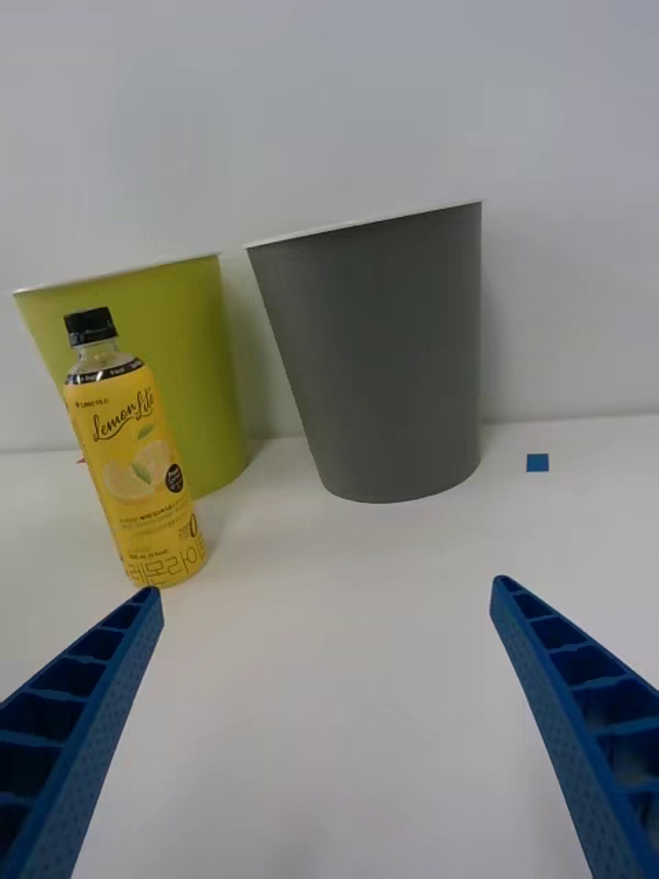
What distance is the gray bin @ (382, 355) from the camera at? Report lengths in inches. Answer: The gray bin @ (382, 355) appears at a camera distance of 16.4 in.
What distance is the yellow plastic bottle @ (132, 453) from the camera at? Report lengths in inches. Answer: The yellow plastic bottle @ (132, 453) appears at a camera distance of 14.5 in.
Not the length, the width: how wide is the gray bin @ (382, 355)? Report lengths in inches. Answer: The gray bin @ (382, 355) has a width of 6.6 in.
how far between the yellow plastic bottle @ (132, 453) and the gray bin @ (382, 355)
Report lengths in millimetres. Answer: The real-world distance between the yellow plastic bottle @ (132, 453) and the gray bin @ (382, 355) is approximately 197 mm.
